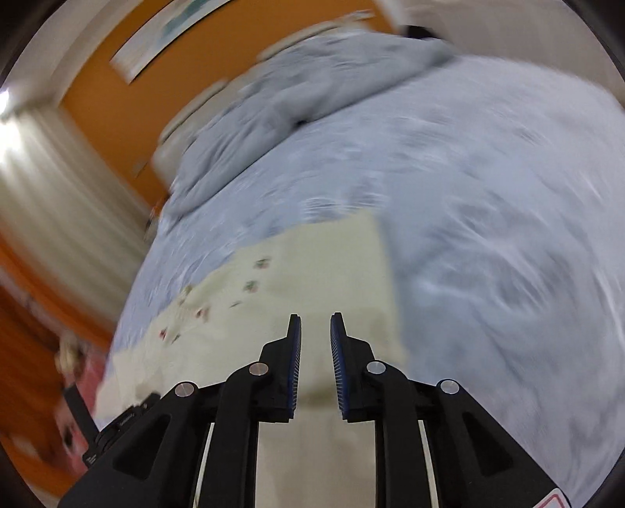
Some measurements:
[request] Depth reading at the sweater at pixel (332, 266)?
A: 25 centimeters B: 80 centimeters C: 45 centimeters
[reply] A
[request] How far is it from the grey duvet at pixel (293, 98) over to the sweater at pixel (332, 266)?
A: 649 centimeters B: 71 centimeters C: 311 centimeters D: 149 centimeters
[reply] B
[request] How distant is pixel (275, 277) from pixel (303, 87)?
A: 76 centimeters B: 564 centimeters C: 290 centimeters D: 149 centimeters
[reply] A
